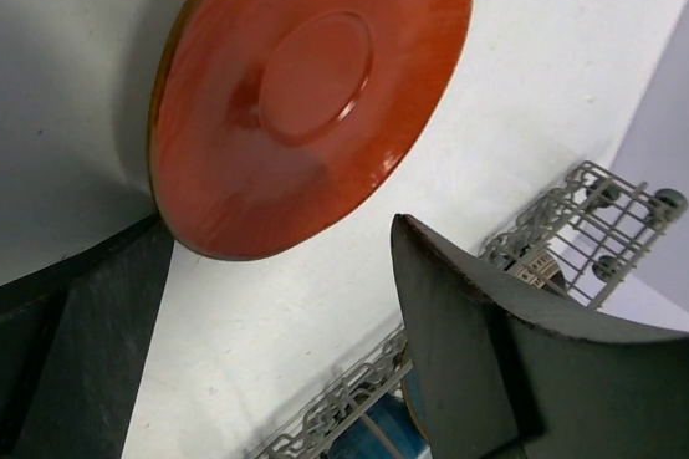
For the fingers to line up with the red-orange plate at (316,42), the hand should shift 1.1 cm to the right.
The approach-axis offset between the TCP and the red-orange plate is 2.8 cm.
